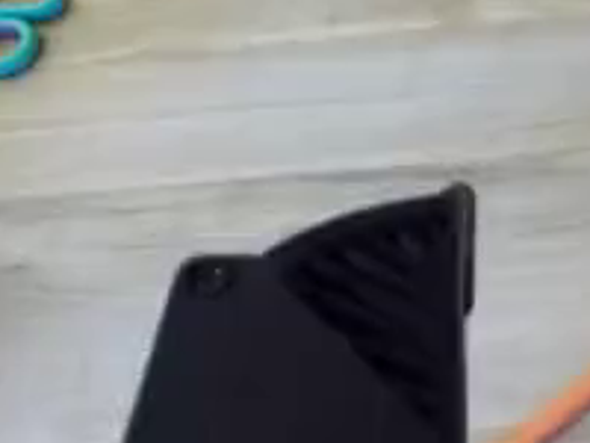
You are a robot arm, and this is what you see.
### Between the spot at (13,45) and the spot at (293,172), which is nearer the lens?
The spot at (293,172)

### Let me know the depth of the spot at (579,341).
44.6 cm

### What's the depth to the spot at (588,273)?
45.9 cm

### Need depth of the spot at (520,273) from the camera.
46.9 cm

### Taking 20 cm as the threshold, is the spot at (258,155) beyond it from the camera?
Yes

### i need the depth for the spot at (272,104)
55.7 cm

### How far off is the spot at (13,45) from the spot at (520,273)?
32.8 cm

